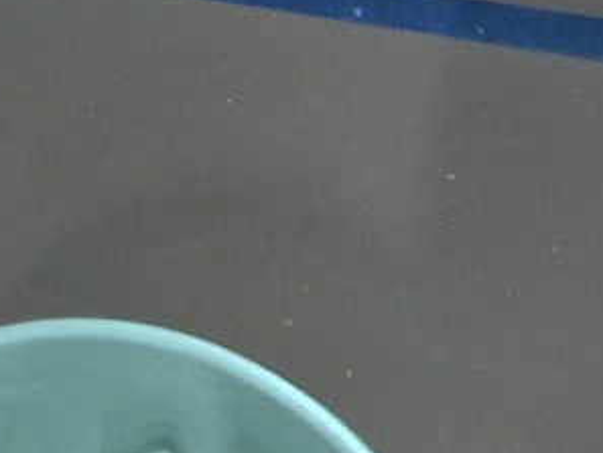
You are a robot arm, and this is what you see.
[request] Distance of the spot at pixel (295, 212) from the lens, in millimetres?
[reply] About 227 millimetres
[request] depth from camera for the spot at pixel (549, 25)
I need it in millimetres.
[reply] About 215 millimetres
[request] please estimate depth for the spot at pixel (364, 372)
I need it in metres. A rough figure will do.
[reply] About 0.22 metres
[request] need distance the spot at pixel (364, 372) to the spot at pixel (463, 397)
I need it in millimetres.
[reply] About 24 millimetres
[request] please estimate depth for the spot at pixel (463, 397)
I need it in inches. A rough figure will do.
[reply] About 8 inches
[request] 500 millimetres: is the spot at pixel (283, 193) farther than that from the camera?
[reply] No
